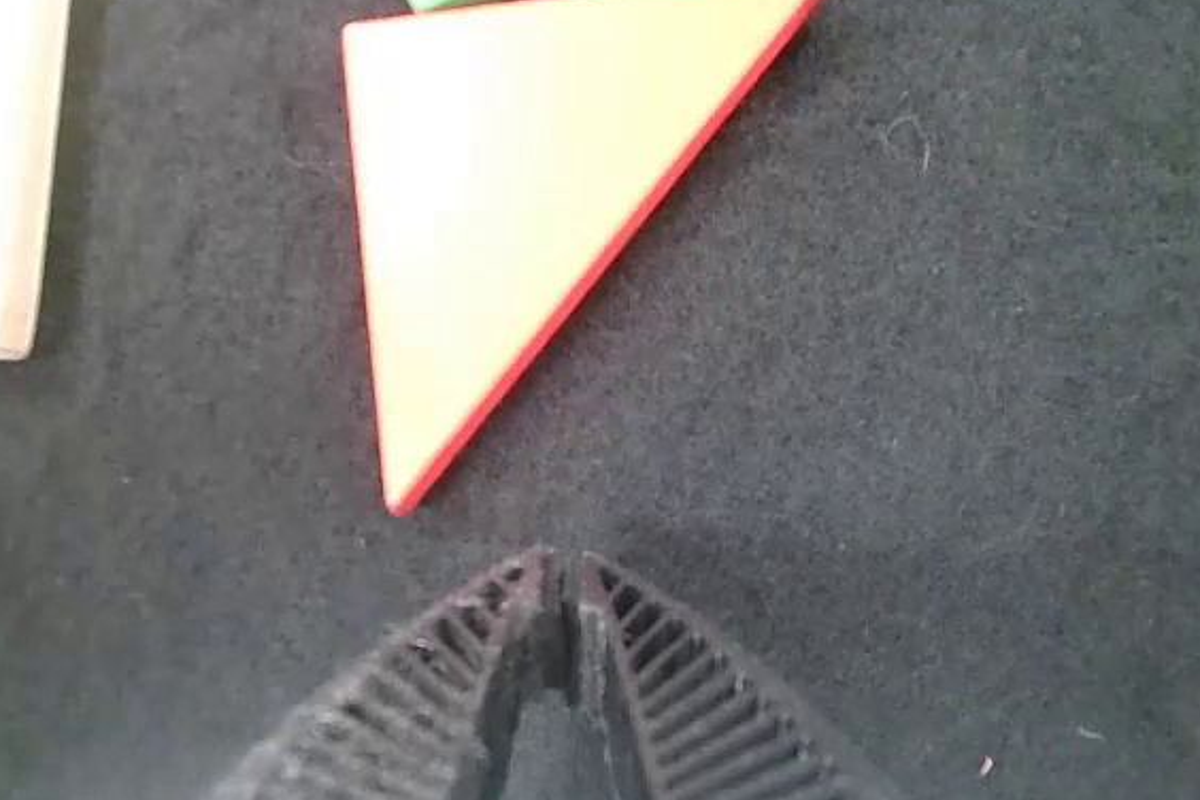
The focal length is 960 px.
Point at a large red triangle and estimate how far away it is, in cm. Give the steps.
Pixel: (535, 173)
Endpoints: (344, 27), (621, 249)
Size in the image = √((621 − 344)² + (249 − 27)²) = 355 px
Actual size ≈ 4.9 cm
Distance = focal length × actual size / size in the image = 960 × 4.9 / 355 = 13.3 cm
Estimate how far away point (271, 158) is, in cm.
14.2
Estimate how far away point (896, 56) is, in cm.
14.0
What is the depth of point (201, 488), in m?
0.140
